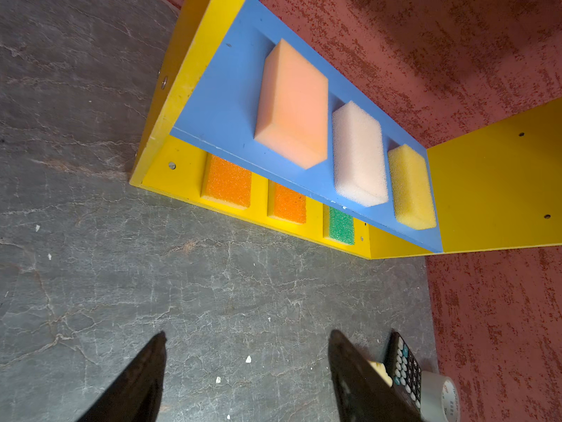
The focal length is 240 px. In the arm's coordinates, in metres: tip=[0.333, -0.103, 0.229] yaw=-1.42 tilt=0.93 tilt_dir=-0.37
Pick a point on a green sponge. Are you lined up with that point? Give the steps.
Green sponge: pixel (338, 222)
Spot straight below the gripper: (137, 310)
Gap right in the picture: about 0.335 m
Gap up in the picture: about 0.134 m
Picture right, in the arm's axes = (cos(yaw), sin(yaw)) = (cos(-1.42), sin(-1.42)) = (0.150, -0.989)
Picture up, in the arm's axes = (-sin(yaw), cos(yaw)) = (0.989, 0.150)
Move = gap right * picture right + gap up * picture up = 0.335 * (0.150, -0.989) + 0.134 * (0.989, 0.150) = (0.183, -0.311) m
Target = tip + move = (0.333, -0.103) + (0.183, -0.311) = (0.516, -0.414) m
Length of the move = sqrt(0.183^2 + (-0.311)^2) = 0.361 m
Lined up (within 0.02 m)? 0.361 >= 0.02, so no
